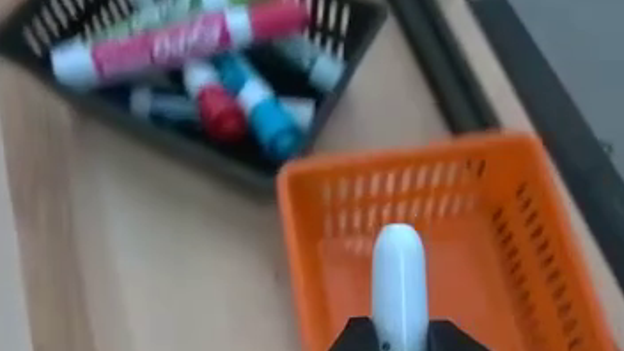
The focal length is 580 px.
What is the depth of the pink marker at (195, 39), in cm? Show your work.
Actual size ≈ 11.8 cm
Endpoints: (53, 70), (308, 16)
Size in pixels = √((308 - 53)² + (70 - 16)²) = 261 px
Distance from the camera = focal length × actual size / size in pixels = 580 × 11.8 / 261 = 26.2 cm
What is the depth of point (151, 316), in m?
0.27
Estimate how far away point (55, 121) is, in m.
0.30
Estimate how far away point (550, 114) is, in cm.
75.3
